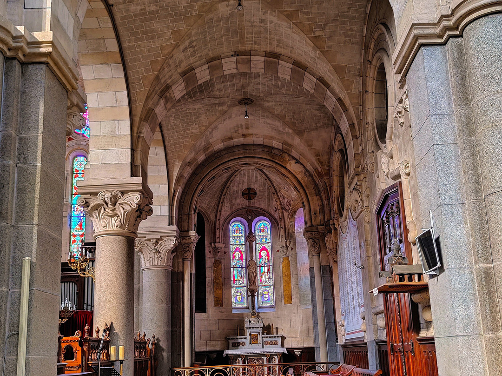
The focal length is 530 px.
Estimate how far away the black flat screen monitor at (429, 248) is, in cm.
446.1
